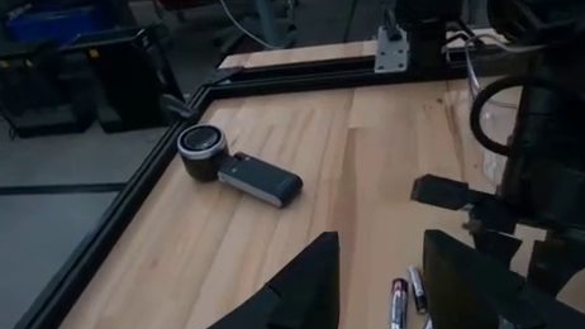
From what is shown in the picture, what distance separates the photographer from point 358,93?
63.4 cm

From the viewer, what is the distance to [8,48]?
2575 mm

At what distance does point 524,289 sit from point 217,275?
1.217ft

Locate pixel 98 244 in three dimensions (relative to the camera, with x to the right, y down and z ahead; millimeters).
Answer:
(-209, 88, 466)

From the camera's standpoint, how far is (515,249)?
0.878ft

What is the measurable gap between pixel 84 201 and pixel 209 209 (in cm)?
180.2

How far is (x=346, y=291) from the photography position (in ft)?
1.173

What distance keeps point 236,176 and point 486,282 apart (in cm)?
43.0

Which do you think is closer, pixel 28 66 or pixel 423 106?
pixel 423 106

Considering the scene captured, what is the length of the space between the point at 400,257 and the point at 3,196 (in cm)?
246.7

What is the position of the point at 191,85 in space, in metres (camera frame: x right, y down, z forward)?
(-0.657, -0.522, 2.824)

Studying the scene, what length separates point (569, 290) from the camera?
0.304 metres

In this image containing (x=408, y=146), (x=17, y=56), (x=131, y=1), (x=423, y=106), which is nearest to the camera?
(x=408, y=146)

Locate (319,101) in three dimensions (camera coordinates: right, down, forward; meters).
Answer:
(0.044, -0.097, 0.638)

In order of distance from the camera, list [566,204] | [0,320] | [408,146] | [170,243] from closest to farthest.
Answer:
[566,204]
[170,243]
[408,146]
[0,320]

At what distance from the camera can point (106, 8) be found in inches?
119.14

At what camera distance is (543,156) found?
24.8 centimetres

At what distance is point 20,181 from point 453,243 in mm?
2700

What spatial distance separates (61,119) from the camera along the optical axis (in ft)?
8.762

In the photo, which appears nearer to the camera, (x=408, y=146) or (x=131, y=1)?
(x=408, y=146)

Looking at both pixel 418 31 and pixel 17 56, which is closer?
pixel 418 31

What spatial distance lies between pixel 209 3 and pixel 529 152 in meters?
3.263

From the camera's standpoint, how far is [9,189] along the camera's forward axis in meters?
2.311
